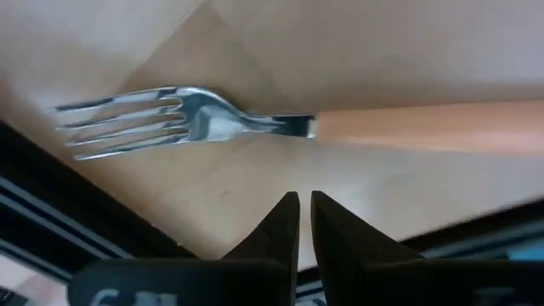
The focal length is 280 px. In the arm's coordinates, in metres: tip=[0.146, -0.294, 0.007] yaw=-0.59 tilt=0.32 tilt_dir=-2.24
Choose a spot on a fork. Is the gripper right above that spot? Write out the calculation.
Fork: at (280, 125)
Where the gripper would land: (297, 166)
Gap right in the image ≈ -0.008 m
Gap up in the image ≈ 0.024 m
Image right, in the arm's axes = (cos(yaw), sin(yaw)) = (cos(-0.59), sin(-0.59)) = (0.831, -0.556)
Image up, in the arm's axes = (-sin(yaw), cos(yaw)) = (0.556, 0.831)
Move = gap right * image right + gap up * image up = -0.008 * (0.831, -0.556) + 0.024 * (0.556, 0.831) = (0.007, 0.024) m
Target = tip + move = (0.146, -0.294) + (0.007, 0.024) = (0.153, -0.270) m
Length of the move = sqrt(0.007^2 + 0.024^2) = 0.025 m
Lined up (within 0.02 m)? 0.025 >= 0.02, so no
